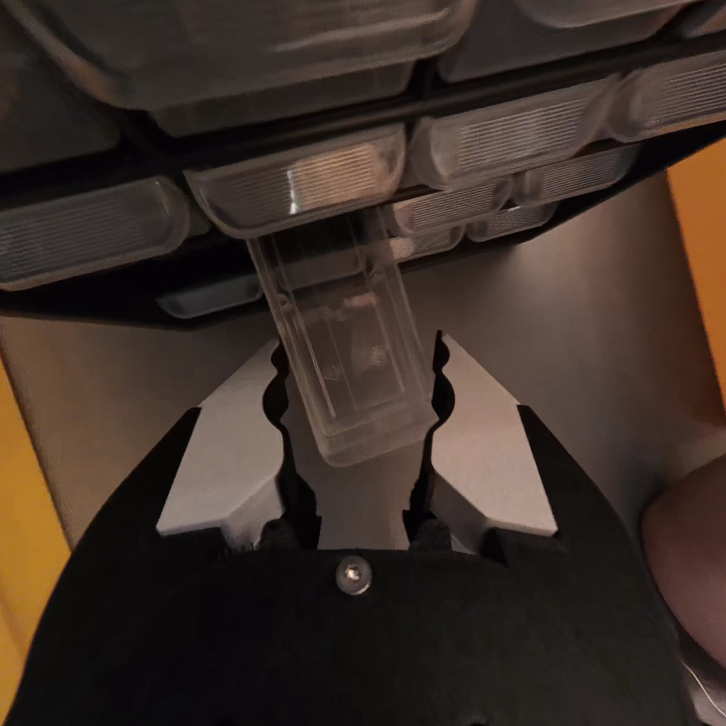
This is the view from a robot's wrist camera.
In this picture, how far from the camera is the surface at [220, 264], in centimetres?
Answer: about 15.3 centimetres
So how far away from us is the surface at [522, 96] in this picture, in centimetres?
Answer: about 7.7 centimetres
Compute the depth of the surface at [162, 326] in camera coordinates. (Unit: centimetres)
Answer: about 17.3 centimetres
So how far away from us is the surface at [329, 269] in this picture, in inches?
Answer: about 5.5 inches
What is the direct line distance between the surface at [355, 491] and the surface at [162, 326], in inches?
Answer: about 6.8 inches
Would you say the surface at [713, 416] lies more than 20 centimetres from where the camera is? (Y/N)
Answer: Y
